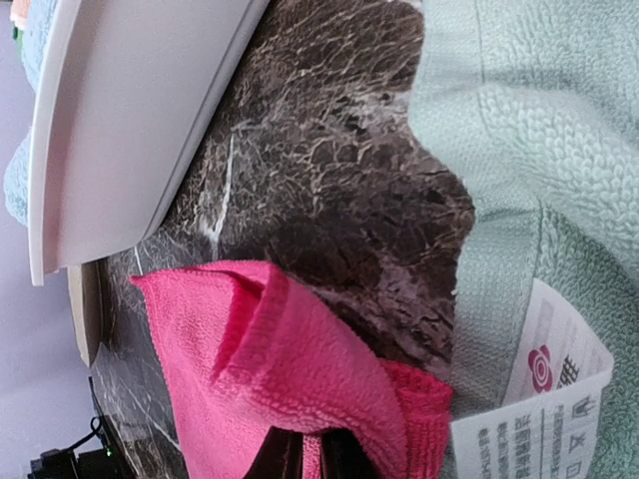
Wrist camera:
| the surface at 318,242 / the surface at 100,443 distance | 24 in |
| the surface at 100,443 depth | 18 in |
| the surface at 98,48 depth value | 3 in |
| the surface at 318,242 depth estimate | 4 in |
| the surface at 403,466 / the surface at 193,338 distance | 4 in |
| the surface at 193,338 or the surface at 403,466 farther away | The surface at 193,338 |
